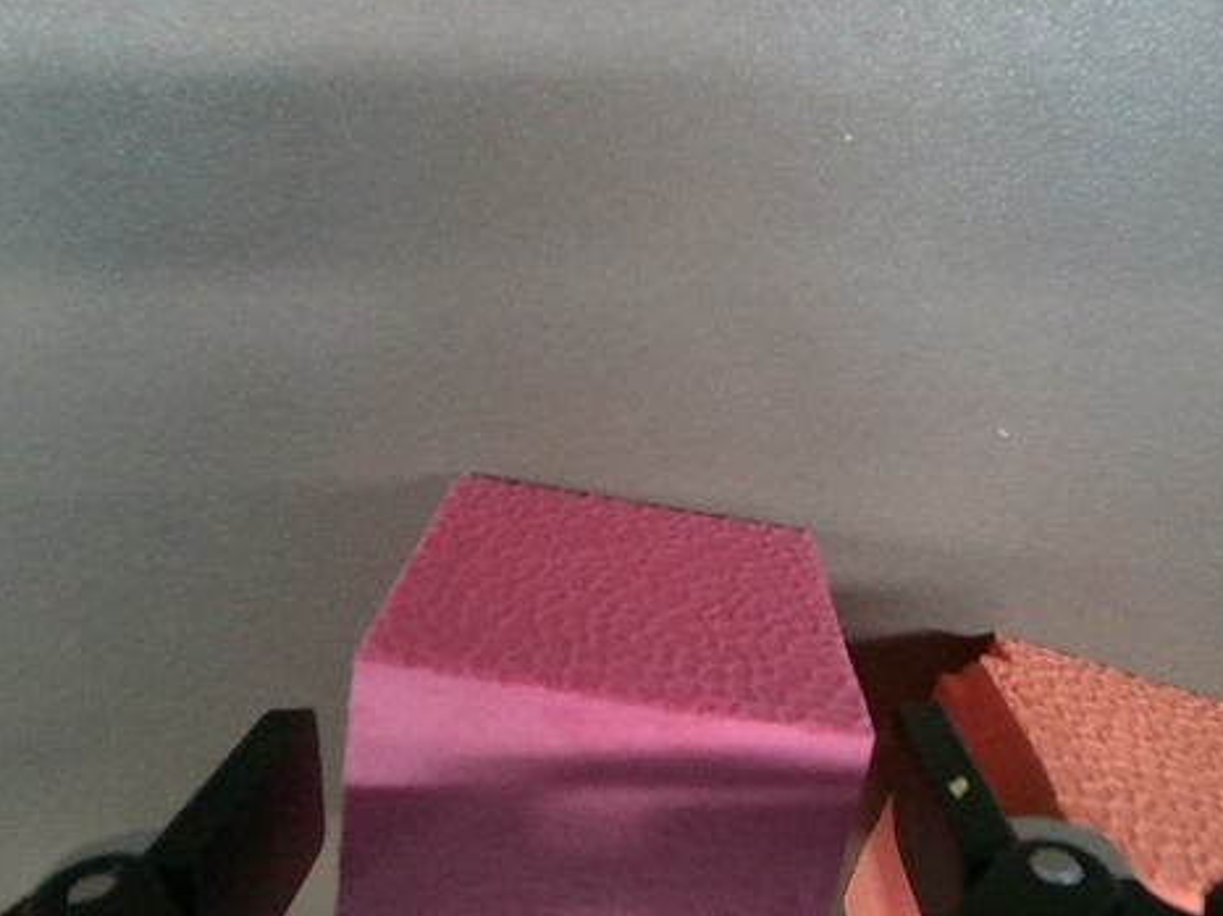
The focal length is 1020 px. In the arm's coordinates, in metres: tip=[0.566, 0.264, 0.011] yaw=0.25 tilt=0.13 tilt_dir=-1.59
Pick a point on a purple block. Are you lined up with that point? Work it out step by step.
Purple block: pixel (612, 736)
Spot straight below the gripper: (608, 722)
Gap right in the image ≈ 0.005 m
Gap up in the image ≈ 0.028 m
Image right, in the arm's axes = (cos(yaw), sin(yaw)) = (cos(0.25), sin(0.25)) = (0.969, 0.247)
Image up, in the arm's axes = (-sin(yaw), cos(yaw)) = (-0.247, 0.969)
Move = gap right · image right + gap up · image up = 0.005 · (0.969, 0.247) + 0.028 · (-0.247, 0.969) = (-0.002, 0.028) m
Goal = tip + move = (0.566, 0.264) + (-0.002, 0.028) = (0.564, 0.292) m
Distance to move = √((-0.002)² + 0.028²) = 0.028 m
Lined up (within 0.02 m)? 0.028 ≥ 0.02, so no
